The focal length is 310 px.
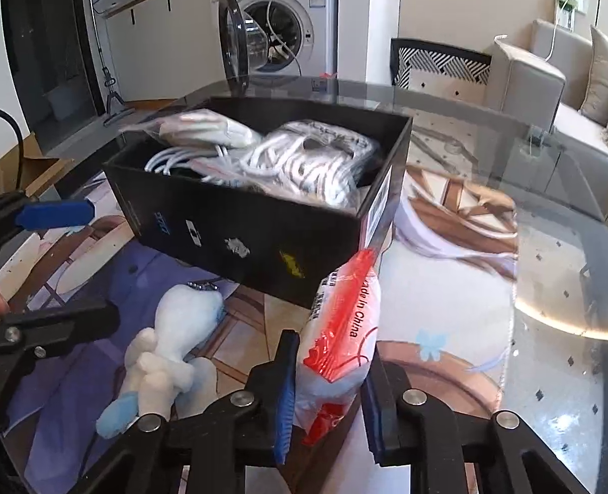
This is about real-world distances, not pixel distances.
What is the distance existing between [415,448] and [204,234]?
0.147 m

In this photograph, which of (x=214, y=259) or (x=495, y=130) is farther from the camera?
(x=495, y=130)

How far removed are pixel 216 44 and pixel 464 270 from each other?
156.9cm

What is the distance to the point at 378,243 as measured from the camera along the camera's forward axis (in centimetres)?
18.0

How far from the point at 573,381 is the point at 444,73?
1690 mm

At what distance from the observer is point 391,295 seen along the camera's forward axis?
17.6 centimetres

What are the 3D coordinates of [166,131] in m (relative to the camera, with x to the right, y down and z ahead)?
(-0.096, -0.081, 0.190)

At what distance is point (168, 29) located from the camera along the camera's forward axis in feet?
4.528

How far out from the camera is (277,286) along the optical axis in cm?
16.9

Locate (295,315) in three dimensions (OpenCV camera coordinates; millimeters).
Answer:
(-5, 38, 170)

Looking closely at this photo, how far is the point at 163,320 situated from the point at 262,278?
0.195 ft

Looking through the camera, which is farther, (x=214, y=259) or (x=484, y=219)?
(x=484, y=219)

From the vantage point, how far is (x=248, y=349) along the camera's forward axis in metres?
0.157

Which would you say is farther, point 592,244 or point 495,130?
point 495,130

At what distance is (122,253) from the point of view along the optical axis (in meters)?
0.217

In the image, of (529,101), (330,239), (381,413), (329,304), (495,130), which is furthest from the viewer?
(529,101)

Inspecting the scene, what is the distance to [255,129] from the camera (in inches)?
9.64

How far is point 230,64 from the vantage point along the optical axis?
3.977ft

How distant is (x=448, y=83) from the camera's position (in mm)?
1371

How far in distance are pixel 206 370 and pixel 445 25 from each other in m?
1.762

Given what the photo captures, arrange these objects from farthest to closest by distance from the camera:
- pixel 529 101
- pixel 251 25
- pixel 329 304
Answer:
1. pixel 251 25
2. pixel 529 101
3. pixel 329 304

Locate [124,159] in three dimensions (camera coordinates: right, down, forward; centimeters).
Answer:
(-12.6, -6.2, 18.5)

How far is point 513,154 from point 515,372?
32.2cm
